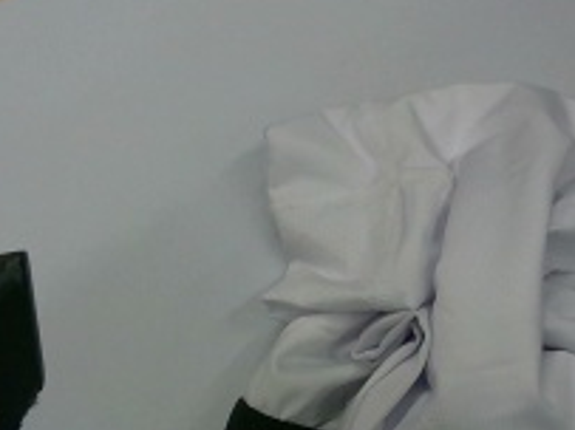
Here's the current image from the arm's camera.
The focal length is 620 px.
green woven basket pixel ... No green woven basket visible
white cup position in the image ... Not in the image
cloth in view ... Yes
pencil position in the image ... Pencil not visible
